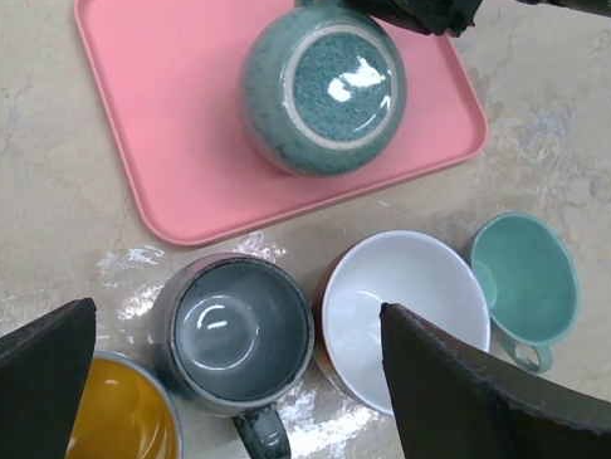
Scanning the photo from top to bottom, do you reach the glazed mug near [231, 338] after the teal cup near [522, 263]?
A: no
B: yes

B

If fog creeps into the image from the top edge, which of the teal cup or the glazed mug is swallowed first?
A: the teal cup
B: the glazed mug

A

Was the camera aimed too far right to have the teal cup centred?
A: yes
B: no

B

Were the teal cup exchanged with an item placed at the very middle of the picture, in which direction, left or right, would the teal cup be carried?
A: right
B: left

B

